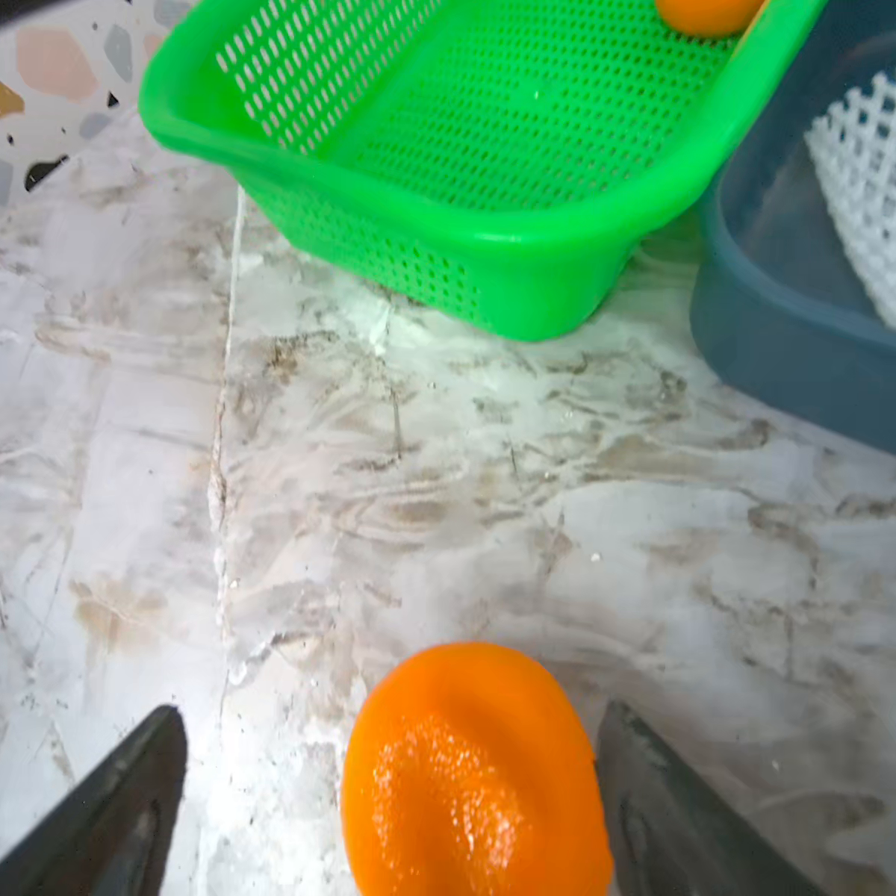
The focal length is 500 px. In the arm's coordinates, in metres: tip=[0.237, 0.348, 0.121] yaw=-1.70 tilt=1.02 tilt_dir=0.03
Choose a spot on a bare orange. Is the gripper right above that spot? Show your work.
Bare orange: pixel (476, 775)
Going straight down, the gripper lands at: (441, 742)
Offset right in the image ≈ 0.009 m
Offset up in the image ≈ -0.007 m
Image right, in the arm's axes = (cos(yaw), sin(yaw)) = (cos(-1.70), sin(-1.70)) = (-0.129, -0.992)
Image up, in the arm's axes = (-sin(yaw), cos(yaw)) = (0.992, -0.129)
Move = offset right × image right + offset up × image up = 0.009 × (-0.129, -0.992) + (-0.007) × (0.992, -0.129) = (-0.008, -0.008) m
Target = tip + move = (0.237, 0.348) + (-0.008, -0.008) = (0.229, 0.340) m
Distance to move = √((-0.008)² + (-0.008)²) = 0.011 m
Lined up (within 0.02 m)? 0.011 < 0.02, so yes
